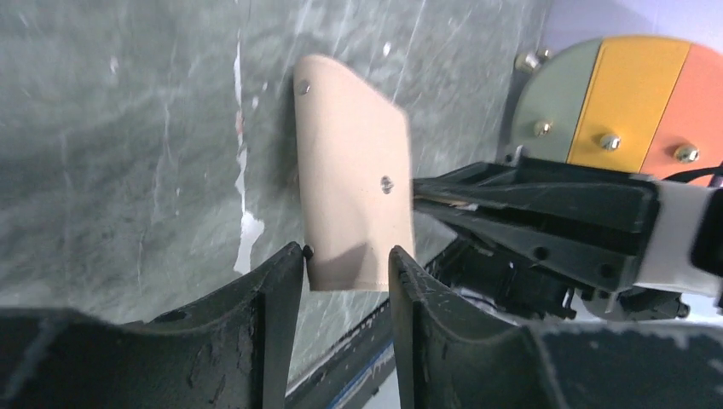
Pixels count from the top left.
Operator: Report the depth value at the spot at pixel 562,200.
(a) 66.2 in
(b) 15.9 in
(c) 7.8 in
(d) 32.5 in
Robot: (c) 7.8 in
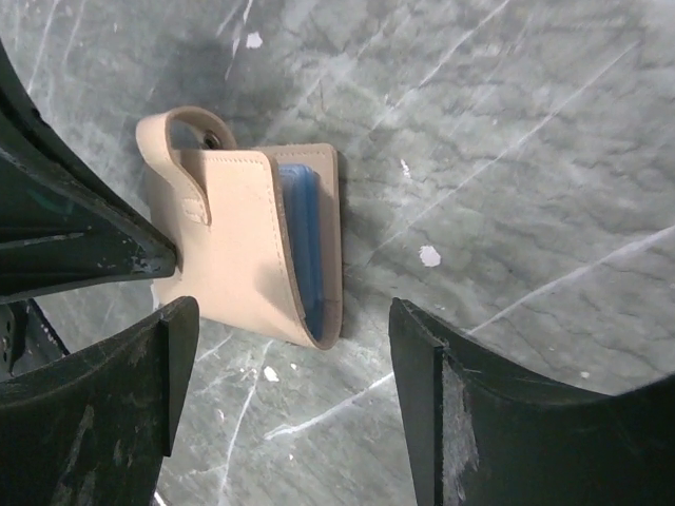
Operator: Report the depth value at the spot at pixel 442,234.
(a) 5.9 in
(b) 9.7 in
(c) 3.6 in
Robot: (a) 5.9 in
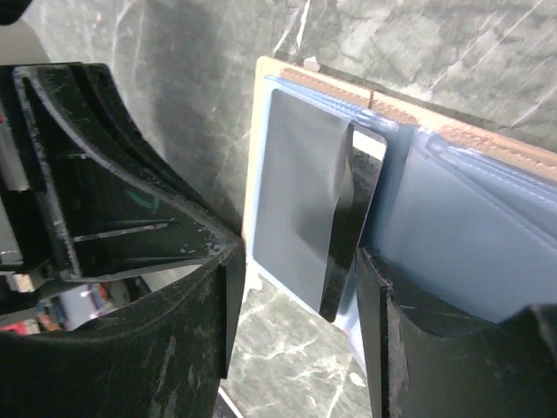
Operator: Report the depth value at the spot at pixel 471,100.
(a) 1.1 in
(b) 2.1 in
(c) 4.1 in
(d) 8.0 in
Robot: (c) 4.1 in
